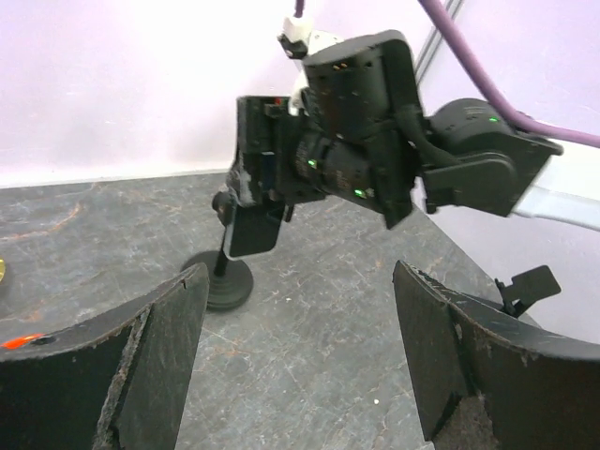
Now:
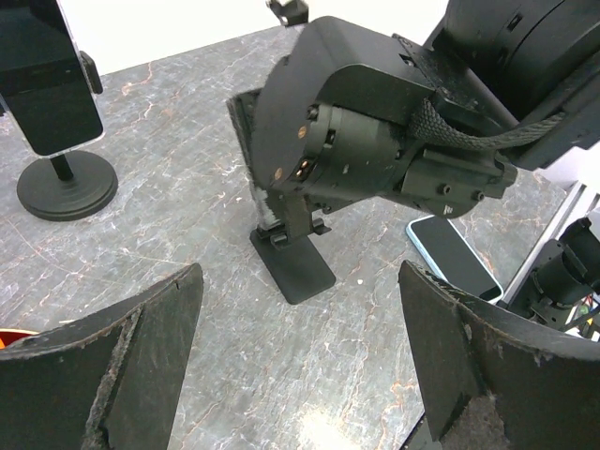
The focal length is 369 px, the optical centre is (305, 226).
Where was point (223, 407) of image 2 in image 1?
out of view
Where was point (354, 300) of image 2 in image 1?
[368, 417]
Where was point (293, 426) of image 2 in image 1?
out of view
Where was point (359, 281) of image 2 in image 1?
[375, 401]
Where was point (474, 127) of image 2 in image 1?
moved
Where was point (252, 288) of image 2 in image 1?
[283, 380]
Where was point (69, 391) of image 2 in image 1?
on the gripper
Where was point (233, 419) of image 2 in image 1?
out of view
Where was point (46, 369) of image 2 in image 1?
on the gripper
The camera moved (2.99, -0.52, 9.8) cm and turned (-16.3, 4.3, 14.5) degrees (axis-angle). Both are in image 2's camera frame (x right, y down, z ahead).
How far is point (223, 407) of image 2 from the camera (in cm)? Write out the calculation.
Same point in image 1: out of view, so can't triangulate
Depth by eye ≈ 36.2 cm
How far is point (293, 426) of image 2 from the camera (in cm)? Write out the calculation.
Same point in image 1: out of view, so can't triangulate
Depth by eye ≈ 36.4 cm
